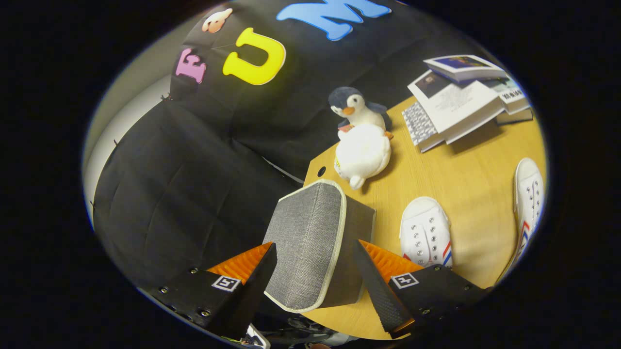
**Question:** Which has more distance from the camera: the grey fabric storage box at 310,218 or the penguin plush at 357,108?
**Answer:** the penguin plush

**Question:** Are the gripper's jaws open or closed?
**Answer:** The gripper is open.

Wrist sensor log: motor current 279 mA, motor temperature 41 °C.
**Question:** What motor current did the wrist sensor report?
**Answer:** 279 mA

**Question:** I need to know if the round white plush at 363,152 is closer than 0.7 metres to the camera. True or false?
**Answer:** true

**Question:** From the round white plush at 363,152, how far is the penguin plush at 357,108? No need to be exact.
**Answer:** 0.15 metres

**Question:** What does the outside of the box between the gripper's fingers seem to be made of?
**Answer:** It seems to be covered in woven fabric.

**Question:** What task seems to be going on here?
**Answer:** Picking up or moving a box

